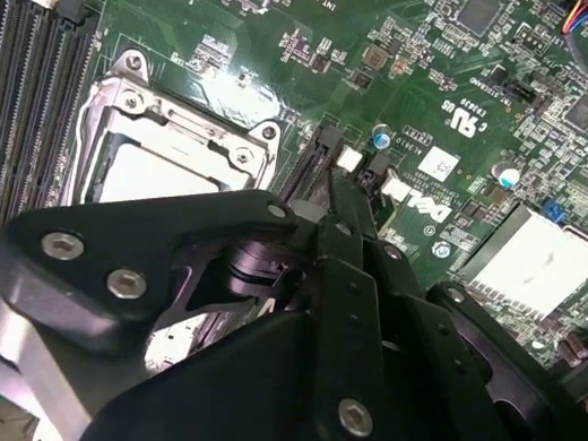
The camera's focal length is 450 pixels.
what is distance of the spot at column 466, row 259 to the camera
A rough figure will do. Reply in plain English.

From where the picture was taken, the spot at column 466, row 259 is about 0.20 meters away.

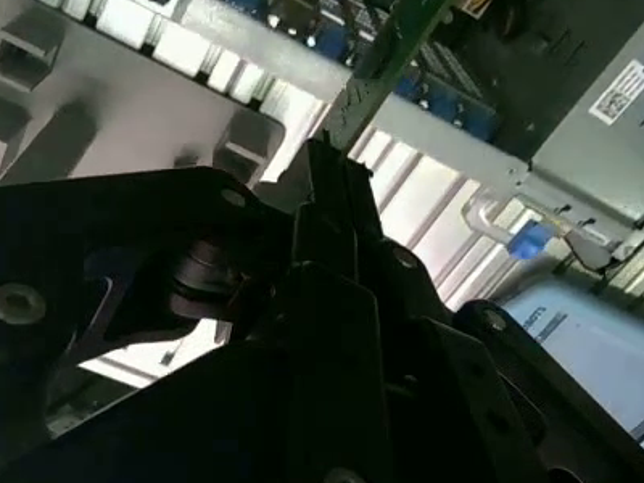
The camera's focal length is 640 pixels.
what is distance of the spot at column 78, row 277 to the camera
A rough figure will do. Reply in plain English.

From where the picture was taken, the spot at column 78, row 277 is about 0.08 meters away.

